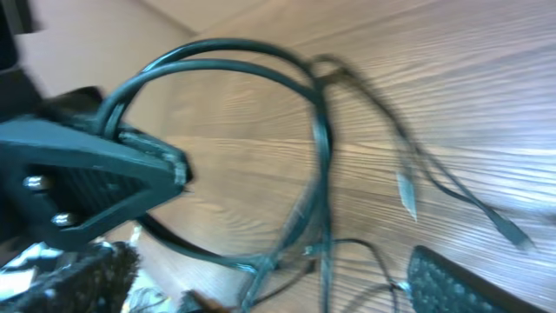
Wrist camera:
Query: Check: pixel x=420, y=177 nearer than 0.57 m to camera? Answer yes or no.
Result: yes
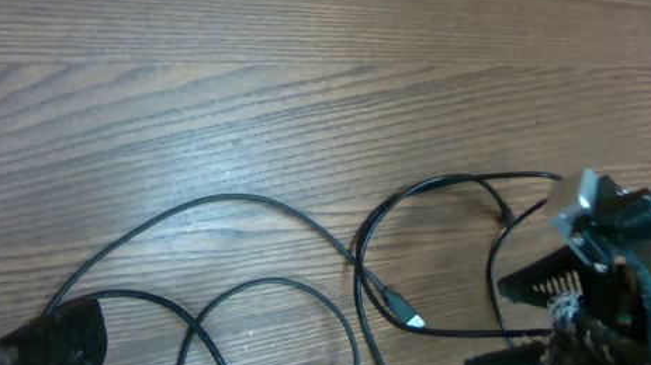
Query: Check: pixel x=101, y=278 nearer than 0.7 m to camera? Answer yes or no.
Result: yes
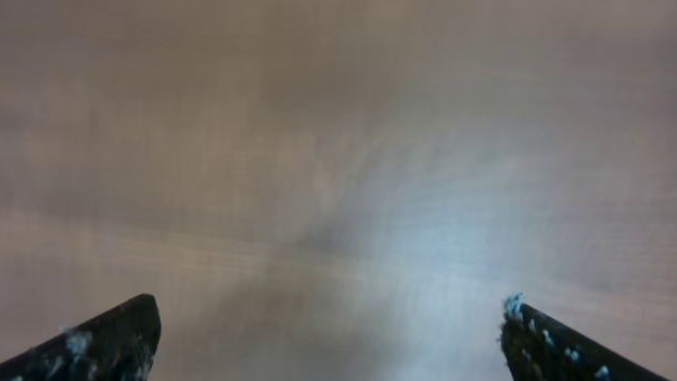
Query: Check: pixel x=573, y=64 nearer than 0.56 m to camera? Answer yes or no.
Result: yes
